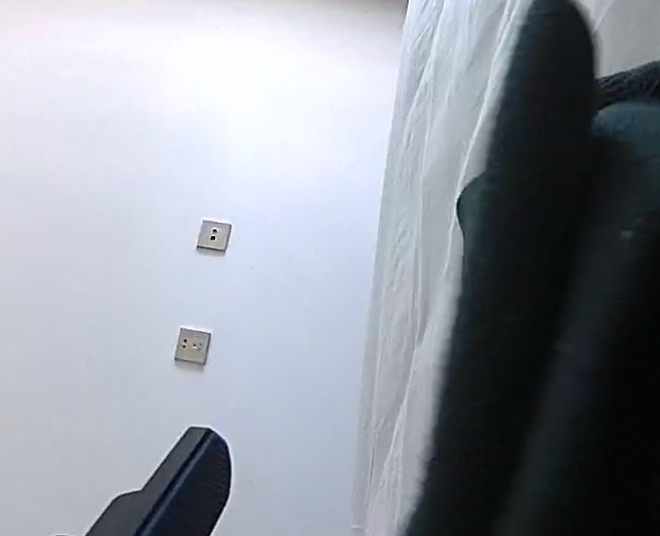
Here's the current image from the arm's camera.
Estimate the true distance between the spot at (304, 420) and the spot at (112, 365).
1: 0.5m
2: 0.9m
-> 1
What's the z-distance of the spot at (112, 365) from the camera?
1: 0.7m
2: 1.5m
-> 2
Depth estimate for the spot at (226, 423), please.
1: 3.4m
2: 2.2m
3: 1.4m
-> 3
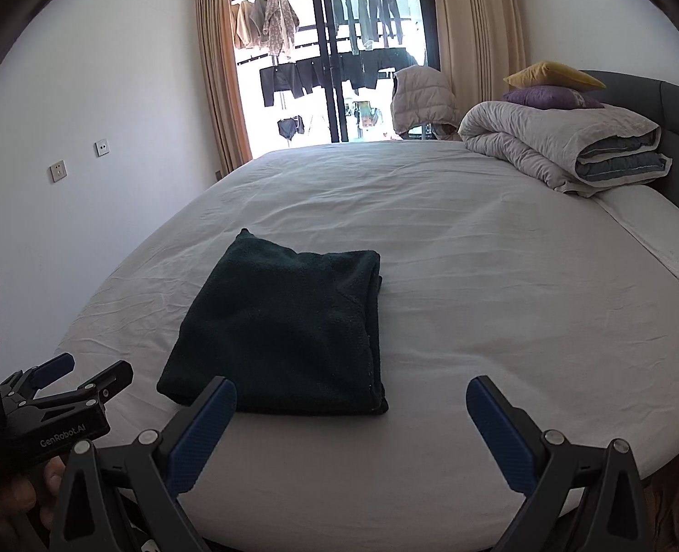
Estimate the true distance between the spot at (461, 258) and the spot at (482, 84).
1: 4.6m
2: 2.3m
-> 2
What's the z-distance of the spot at (482, 84) from the camera?
1: 1.7m
2: 0.4m
3: 0.2m
4: 0.8m
-> 1
Depth estimate for the spot at (180, 352), please.
1: 0.3m
2: 0.4m
-> 1
